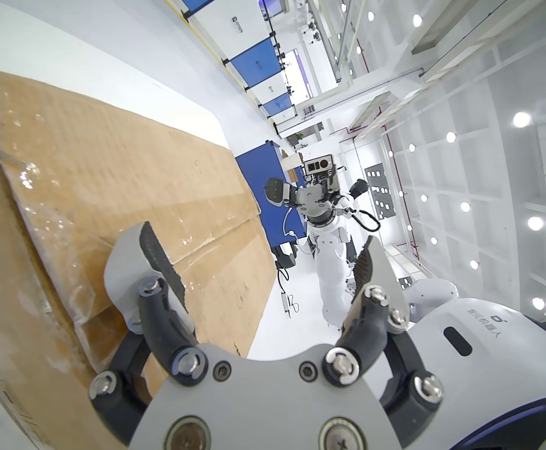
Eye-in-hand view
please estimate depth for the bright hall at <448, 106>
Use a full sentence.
Measured from the camera, the bright hall at <448, 106> is 439 centimetres away.
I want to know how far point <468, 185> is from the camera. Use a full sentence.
The depth of point <468, 185> is 454 centimetres.
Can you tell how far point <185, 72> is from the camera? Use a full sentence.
From the look of it, point <185, 72> is 226 centimetres from the camera.
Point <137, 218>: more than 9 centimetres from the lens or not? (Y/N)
Y
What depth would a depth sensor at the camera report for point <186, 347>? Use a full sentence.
Point <186, 347> has a depth from the camera of 6 centimetres.
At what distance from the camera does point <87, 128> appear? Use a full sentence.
The distance from the camera to point <87, 128> is 11 centimetres.
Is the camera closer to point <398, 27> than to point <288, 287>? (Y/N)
N
